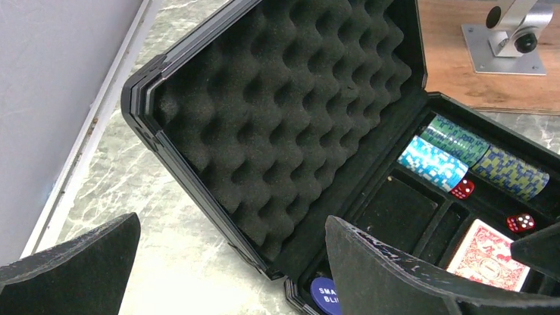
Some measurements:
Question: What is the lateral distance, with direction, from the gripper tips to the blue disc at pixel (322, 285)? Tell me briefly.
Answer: Roughly 3.4 in right for the blue disc at pixel (322, 285).

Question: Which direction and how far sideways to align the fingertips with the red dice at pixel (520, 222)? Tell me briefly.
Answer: From here, 12.4 in right.

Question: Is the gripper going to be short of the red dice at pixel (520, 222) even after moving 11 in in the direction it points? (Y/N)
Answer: N

